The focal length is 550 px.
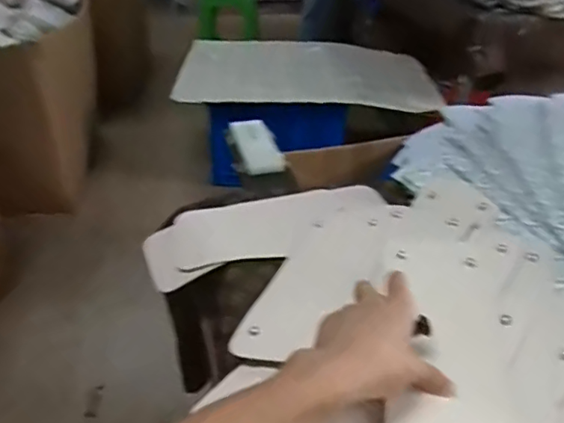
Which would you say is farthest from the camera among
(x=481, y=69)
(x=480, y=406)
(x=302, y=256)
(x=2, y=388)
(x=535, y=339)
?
(x=481, y=69)

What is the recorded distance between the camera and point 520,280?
0.588 meters

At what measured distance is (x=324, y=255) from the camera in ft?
2.230

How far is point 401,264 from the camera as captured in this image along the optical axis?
61.2 centimetres

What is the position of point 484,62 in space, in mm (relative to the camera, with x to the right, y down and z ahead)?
(698, -515, 1883)

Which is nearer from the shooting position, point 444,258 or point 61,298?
point 444,258

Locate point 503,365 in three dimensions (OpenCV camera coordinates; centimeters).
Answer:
(21.8, 15.2, 53.7)

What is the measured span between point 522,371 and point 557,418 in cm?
5.3

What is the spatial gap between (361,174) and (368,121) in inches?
26.17

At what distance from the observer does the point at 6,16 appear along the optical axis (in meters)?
1.772

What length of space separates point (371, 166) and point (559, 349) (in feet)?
3.631

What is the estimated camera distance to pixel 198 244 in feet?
2.434

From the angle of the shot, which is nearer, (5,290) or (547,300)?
(547,300)

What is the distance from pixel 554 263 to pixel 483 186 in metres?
0.159

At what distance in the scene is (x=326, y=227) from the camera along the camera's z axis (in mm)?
745

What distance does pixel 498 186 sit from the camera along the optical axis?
71.4 centimetres

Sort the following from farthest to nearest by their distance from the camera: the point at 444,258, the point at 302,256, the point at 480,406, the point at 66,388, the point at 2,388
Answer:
the point at 66,388 → the point at 2,388 → the point at 302,256 → the point at 444,258 → the point at 480,406

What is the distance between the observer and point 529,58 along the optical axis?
189.8 cm

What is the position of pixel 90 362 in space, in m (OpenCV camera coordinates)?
(-0.579, 0.455, 1.648)

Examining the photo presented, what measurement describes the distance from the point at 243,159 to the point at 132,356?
0.978 metres

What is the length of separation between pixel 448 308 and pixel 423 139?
1.154ft

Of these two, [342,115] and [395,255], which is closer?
[395,255]

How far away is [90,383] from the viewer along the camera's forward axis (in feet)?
5.335
